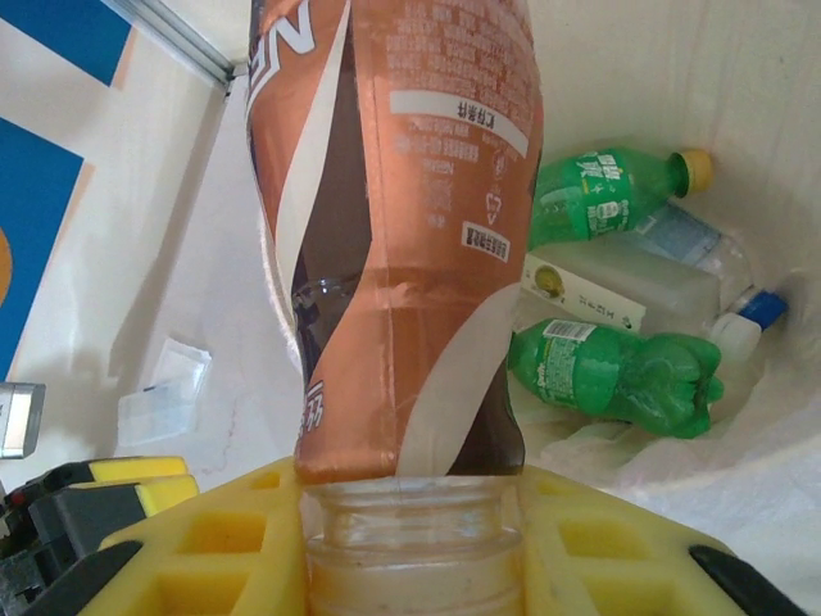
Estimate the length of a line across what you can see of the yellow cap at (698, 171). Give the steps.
Physical size ~ 2.8 cm
Endpoints: (694, 150), (702, 190)
Size in the image = sqrt((702 - 694)**2 + (190 - 150)**2) = 41 px
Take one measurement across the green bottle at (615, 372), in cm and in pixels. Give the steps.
Physical size ~ 5.7 cm
Endpoints: (609, 418), (621, 330)
Size in the image = sqrt((621 - 609)**2 + (418 - 330)**2) = 89 px
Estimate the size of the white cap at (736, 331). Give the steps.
Physical size ~ 2.9 cm
Endpoints: (723, 358), (744, 316)
Size in the image = sqrt((744 - 723)**2 + (358 - 316)**2) = 47 px
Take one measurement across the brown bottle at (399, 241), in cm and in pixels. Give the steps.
Physical size ~ 4.1 cm
Endpoints: (275, 241), (525, 241)
Size in the image = 525 - 275 = 250 px
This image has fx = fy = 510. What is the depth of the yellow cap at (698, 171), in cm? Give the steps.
Depth = focal length * physical size / size in the image = 510 * 2.8 / 41 = 34.8 cm
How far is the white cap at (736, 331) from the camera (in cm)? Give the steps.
Depth = focal length * physical size / size in the image = 510 * 2.9 / 47 = 31.5 cm
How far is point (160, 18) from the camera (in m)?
0.72
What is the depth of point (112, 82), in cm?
69.5
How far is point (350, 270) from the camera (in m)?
0.07
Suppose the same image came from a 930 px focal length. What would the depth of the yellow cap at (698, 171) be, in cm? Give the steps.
Depth = focal length * physical size / size in the image = 930 * 2.8 / 41 = 63.5 cm
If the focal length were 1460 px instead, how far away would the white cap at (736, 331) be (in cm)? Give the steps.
Depth = focal length * physical size / size in the image = 1460 * 2.9 / 47 = 90.1 cm
